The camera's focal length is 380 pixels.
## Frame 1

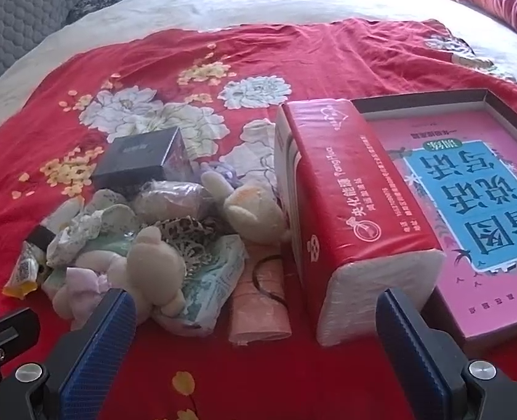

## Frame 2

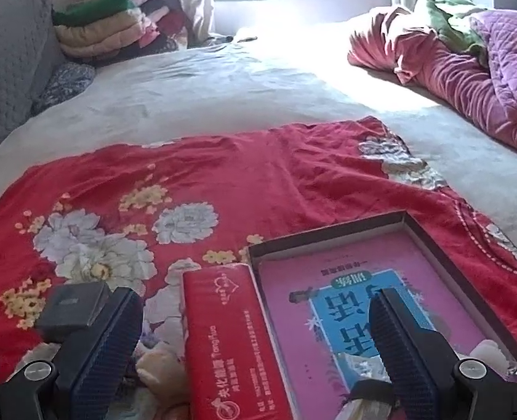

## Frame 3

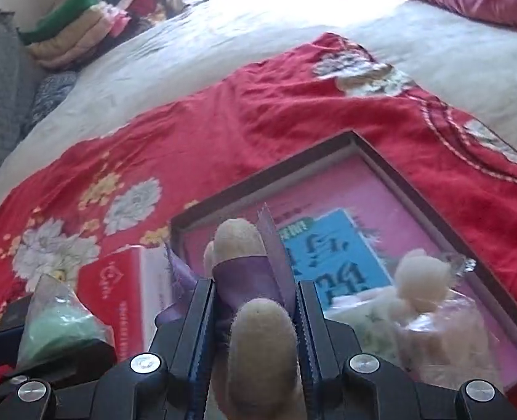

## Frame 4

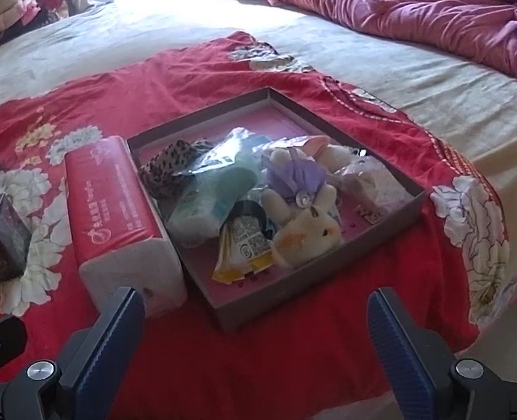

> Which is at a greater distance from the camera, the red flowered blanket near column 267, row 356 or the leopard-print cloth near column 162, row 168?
leopard-print cloth
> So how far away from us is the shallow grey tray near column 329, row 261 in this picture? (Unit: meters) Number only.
0.309
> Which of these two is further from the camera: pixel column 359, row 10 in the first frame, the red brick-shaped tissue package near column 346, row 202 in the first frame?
pixel column 359, row 10 in the first frame
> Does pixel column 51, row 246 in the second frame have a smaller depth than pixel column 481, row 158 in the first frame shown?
no
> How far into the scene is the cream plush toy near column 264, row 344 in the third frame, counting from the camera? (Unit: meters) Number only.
0.088
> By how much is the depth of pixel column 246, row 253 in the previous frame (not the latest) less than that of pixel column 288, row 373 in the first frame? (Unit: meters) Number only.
0.118
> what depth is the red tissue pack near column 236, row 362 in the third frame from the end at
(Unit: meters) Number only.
0.279
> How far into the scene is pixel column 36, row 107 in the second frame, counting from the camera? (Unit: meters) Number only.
1.305
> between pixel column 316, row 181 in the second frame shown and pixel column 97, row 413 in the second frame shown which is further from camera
pixel column 316, row 181 in the second frame shown
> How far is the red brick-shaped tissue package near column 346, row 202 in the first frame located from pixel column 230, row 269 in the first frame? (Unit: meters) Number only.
0.092
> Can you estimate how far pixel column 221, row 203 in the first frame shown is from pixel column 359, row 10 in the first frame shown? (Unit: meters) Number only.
0.751
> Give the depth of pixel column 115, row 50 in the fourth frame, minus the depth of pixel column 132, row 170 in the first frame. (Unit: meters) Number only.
0.622
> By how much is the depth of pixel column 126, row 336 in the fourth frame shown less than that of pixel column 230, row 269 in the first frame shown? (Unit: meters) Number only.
0.154
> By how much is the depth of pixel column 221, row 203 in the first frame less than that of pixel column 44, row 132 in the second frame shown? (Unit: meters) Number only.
0.738
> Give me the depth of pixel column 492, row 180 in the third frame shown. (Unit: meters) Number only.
0.298
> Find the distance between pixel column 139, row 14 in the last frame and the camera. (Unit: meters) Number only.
1.291
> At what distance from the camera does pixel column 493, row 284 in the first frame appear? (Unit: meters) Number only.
0.255
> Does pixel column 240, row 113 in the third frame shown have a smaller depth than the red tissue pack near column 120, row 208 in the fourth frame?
no
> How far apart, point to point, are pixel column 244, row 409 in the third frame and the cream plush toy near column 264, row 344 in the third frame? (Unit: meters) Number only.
0.020
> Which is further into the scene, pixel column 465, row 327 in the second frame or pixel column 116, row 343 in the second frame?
pixel column 465, row 327 in the second frame
